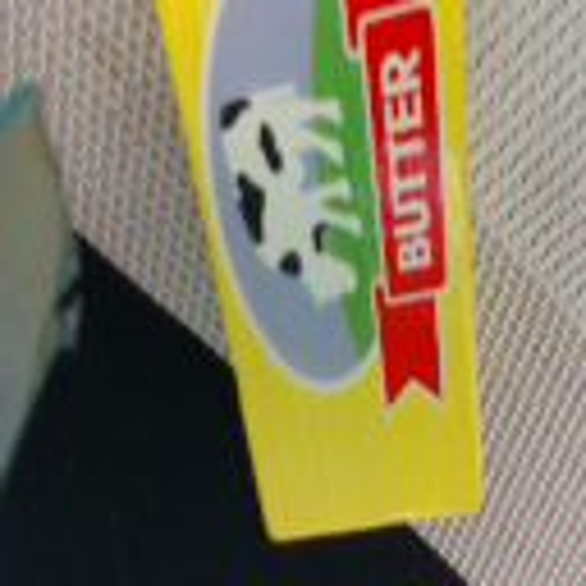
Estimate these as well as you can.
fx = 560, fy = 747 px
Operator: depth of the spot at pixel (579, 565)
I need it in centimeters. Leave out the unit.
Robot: 10.7
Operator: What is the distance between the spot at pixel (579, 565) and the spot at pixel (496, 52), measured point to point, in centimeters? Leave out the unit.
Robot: 7.7
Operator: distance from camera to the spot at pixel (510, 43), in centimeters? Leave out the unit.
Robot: 7.2
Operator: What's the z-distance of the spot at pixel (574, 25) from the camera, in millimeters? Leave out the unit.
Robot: 72
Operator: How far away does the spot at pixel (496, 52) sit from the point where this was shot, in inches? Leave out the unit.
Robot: 2.8
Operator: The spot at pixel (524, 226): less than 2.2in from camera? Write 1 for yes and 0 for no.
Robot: 0
